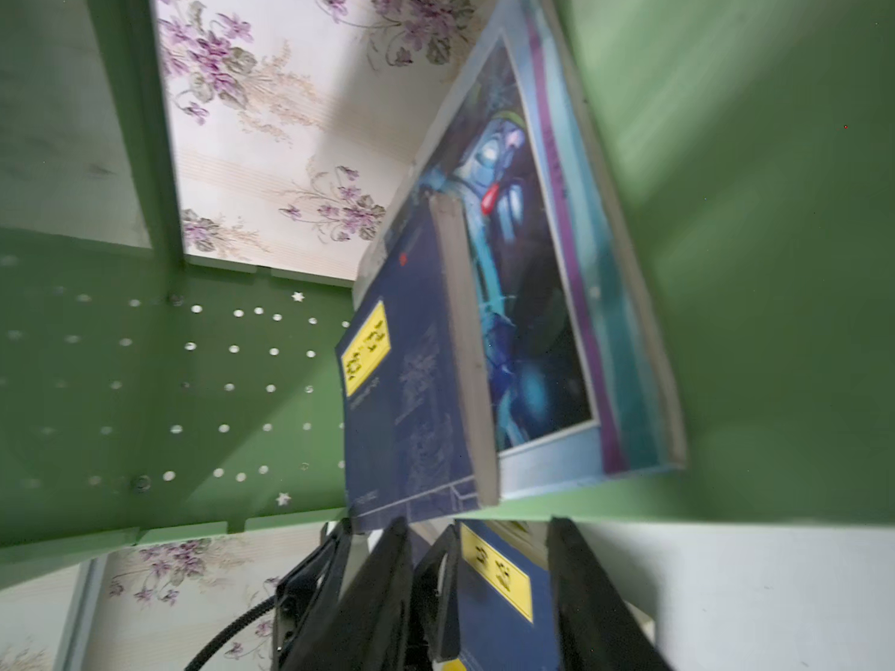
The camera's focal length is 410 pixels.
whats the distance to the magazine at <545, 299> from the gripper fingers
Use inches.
Measured at the fingertips, my distance to the magazine at <545, 299> is 2.8 in.
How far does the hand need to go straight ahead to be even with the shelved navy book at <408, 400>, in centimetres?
In the pointing direction, the distance still to close between the jaws and the shelved navy book at <408, 400> is 10.0 cm.
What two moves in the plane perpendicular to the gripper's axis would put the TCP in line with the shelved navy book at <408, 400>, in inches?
To line the gripper up with the shelved navy book at <408, 400> in its own frame, it should move 1.2 in left and 1.7 in down.
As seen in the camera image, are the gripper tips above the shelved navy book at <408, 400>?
No.
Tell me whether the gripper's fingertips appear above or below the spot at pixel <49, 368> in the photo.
In the photo, the gripper's fingertips are below the spot at pixel <49, 368>.
